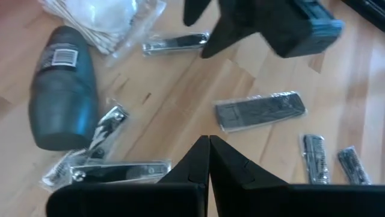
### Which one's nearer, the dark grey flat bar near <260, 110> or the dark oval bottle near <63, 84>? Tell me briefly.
The dark oval bottle is closer to the camera.

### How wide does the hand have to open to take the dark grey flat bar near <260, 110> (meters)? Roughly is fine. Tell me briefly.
I'd put it at 0.04 m.

